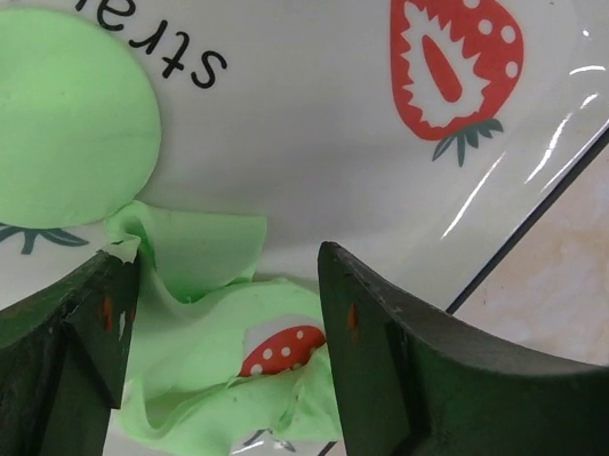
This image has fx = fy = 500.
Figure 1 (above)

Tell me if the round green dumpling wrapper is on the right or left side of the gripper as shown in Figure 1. left
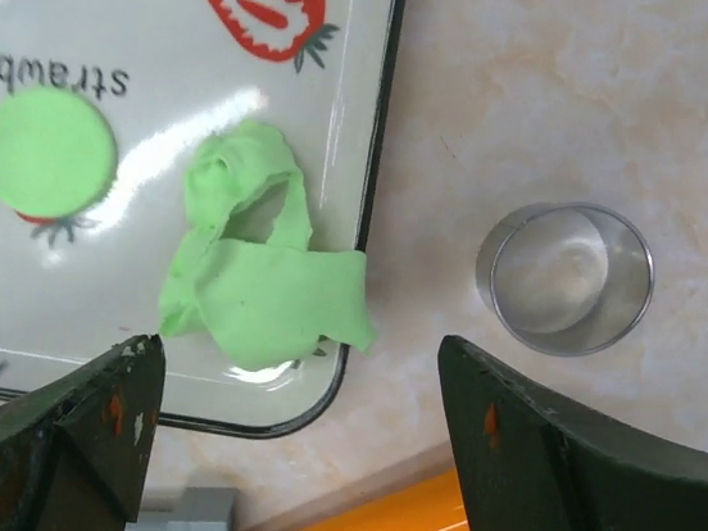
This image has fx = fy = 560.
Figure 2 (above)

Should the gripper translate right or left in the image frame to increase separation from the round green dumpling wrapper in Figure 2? right
